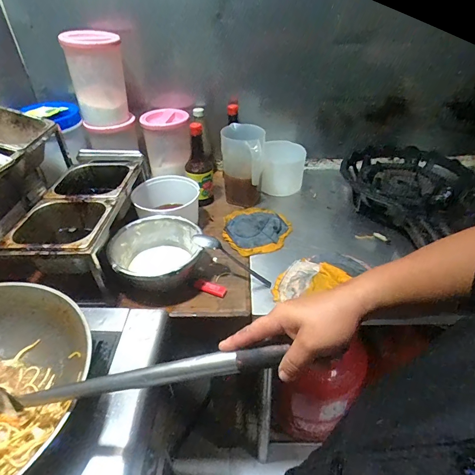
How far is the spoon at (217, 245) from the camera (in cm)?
69.4
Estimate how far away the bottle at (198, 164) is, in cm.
89.2
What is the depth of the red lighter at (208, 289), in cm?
69.1
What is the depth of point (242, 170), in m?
0.877
